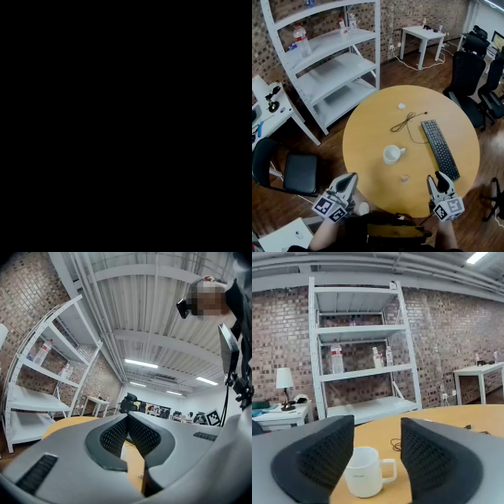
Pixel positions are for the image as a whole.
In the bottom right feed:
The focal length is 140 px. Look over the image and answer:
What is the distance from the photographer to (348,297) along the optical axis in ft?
4.193

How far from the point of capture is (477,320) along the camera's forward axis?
238.3 centimetres

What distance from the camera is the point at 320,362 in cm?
156.6

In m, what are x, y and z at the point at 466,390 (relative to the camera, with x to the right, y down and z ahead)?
(1.572, 0.261, 2.271)

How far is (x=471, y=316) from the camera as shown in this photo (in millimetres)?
2333

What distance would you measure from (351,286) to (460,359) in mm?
2188

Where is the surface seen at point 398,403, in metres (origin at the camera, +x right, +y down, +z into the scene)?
(0.215, 0.279, 1.500)

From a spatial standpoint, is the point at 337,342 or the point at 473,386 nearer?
the point at 337,342

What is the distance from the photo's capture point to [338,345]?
3.999 feet

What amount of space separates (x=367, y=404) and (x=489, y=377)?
2.569 meters

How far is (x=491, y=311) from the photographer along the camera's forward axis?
99.74 inches

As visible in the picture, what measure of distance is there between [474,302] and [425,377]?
2.161 metres

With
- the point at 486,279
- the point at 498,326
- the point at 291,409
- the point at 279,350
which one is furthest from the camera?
the point at 498,326

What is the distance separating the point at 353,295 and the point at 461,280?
7.450 feet

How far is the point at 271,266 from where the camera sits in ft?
3.904

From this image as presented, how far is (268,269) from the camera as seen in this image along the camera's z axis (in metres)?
1.328

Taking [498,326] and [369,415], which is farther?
[498,326]
